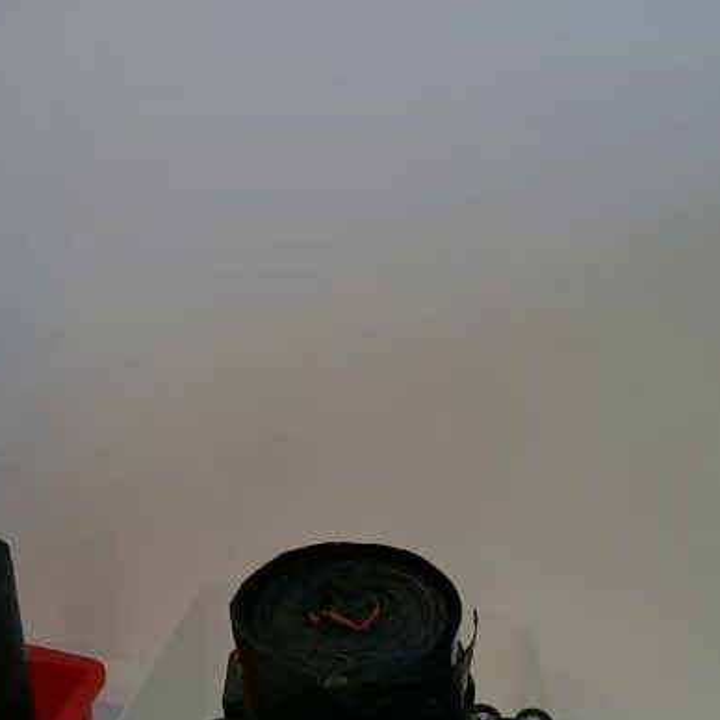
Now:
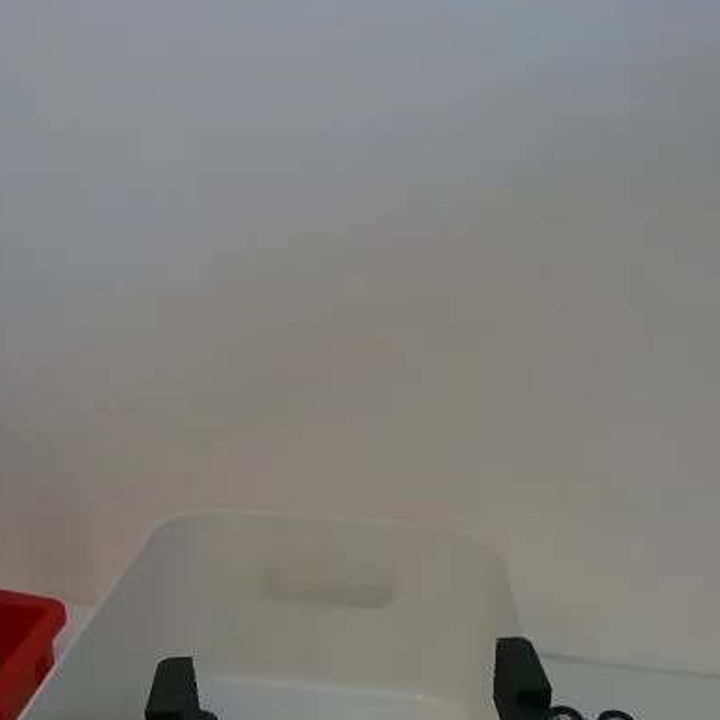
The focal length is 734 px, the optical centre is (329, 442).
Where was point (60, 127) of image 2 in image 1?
[120, 207]
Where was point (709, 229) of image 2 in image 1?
out of view
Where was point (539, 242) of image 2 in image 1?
[578, 329]
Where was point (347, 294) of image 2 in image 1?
[390, 372]
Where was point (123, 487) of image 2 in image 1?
[162, 546]
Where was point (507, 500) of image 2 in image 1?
[539, 573]
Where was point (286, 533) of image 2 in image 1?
hidden
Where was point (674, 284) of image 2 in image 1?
[710, 374]
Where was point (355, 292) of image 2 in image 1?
[397, 370]
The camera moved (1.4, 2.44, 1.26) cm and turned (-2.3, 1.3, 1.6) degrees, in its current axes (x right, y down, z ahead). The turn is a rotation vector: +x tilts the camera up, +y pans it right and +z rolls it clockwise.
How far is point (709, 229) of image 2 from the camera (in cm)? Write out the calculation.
Same point in image 1: out of view, so can't triangulate
Estimated depth: about 36.7 cm
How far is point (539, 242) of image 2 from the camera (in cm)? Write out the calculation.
Same point in image 1: (578, 329)
Lens distortion: small
Corrected for the turn = (578, 329) rotated by (2.3, -1.3, -1.6) degrees = (558, 293)
Shift in y = 293 - 242 = 51 px
Pixels from centre = 293 - 442 = -149 px
Depth = (focal length * move down - pixels from centre * move ahead) / shift = (734 * 2.44 - (-149) * 1.26) / 51 = (1790.96 - (-187.74)) / 51 = 1978.7 / 51 = 38.8 cm
